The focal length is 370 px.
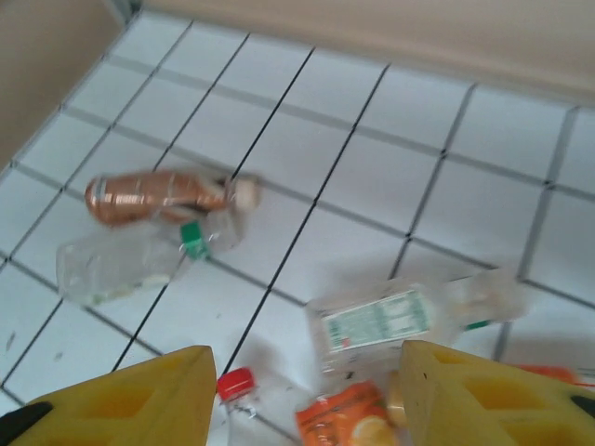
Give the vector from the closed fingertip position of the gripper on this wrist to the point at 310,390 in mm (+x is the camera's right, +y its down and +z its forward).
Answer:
(9, 104, 215)

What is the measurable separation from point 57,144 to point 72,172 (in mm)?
61

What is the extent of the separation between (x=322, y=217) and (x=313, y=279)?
64mm

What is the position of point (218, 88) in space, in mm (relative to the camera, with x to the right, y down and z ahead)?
(-102, -178, 472)

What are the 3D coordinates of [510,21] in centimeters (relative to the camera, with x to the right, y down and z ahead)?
(21.5, -20.7, 36.6)

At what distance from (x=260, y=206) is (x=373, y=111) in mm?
168

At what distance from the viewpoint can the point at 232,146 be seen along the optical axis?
1.407 feet

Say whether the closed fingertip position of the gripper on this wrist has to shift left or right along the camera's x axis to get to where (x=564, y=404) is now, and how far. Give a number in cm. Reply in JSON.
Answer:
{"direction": "right", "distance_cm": 4.2}

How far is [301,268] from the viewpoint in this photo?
35.3 centimetres

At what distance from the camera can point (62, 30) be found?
546 millimetres

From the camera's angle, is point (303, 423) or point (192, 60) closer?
point (303, 423)

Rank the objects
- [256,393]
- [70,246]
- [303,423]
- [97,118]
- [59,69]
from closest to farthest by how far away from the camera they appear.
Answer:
[303,423] → [256,393] → [70,246] → [97,118] → [59,69]

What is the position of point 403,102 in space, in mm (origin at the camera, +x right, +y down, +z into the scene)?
(120, -140, 411)

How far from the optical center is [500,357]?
0.293 meters

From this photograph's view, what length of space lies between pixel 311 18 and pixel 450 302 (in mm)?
397

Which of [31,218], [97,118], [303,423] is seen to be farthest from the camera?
[97,118]

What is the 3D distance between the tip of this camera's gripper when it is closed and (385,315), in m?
0.186

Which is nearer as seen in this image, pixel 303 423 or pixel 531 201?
pixel 303 423

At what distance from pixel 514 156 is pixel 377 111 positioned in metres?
0.147

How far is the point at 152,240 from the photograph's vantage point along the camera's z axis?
0.334 meters

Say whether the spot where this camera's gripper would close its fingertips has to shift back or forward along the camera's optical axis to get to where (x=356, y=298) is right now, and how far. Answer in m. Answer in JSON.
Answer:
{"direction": "forward", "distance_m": 0.186}

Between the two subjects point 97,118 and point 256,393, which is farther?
point 97,118

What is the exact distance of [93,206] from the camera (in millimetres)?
355

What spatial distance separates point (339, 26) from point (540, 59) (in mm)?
232

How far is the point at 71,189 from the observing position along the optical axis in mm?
446

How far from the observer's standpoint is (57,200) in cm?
44.4

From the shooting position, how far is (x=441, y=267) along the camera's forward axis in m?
0.330
